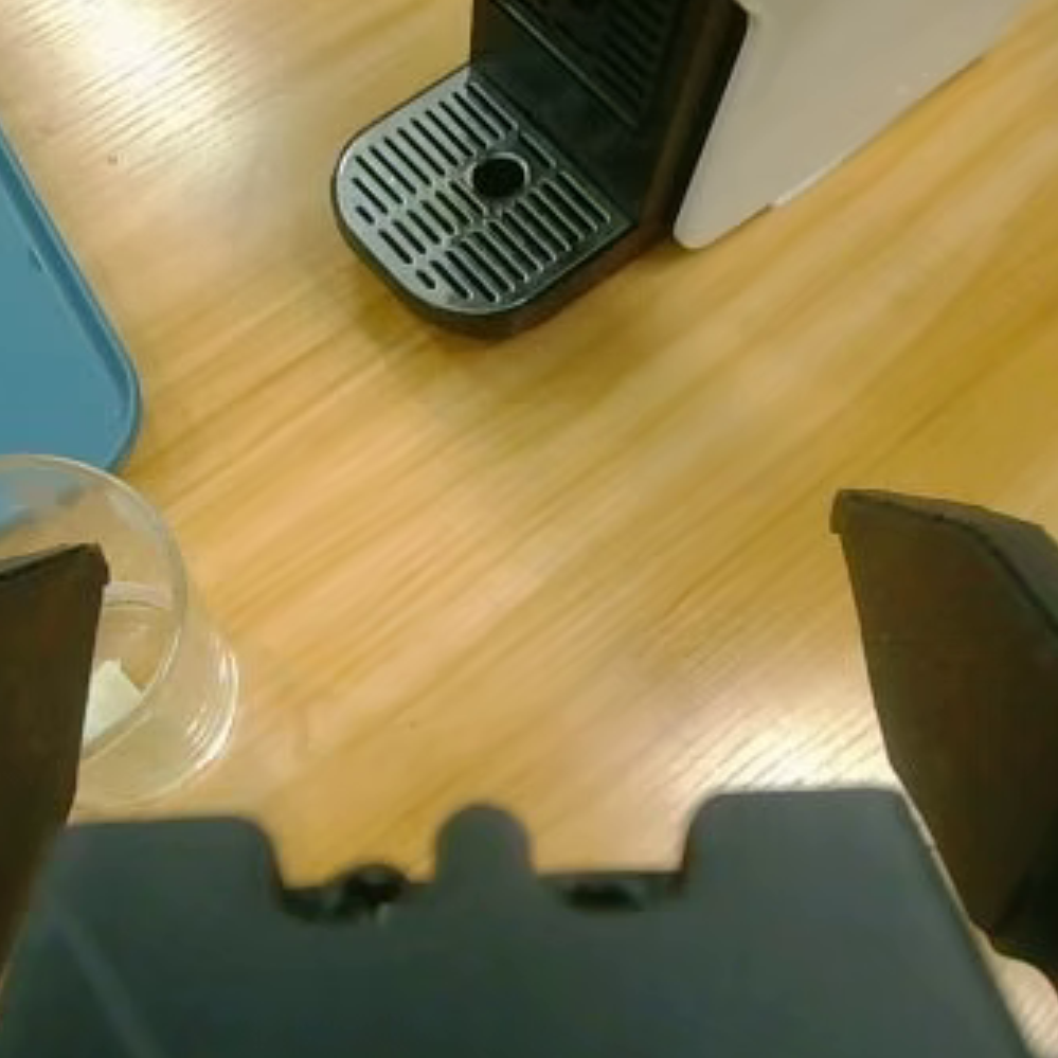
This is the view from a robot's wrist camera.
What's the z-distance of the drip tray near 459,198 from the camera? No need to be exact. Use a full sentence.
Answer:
In camera coordinates, the drip tray near 459,198 has a depth of 30 centimeters.
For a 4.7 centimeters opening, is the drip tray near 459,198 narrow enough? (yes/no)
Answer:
No.
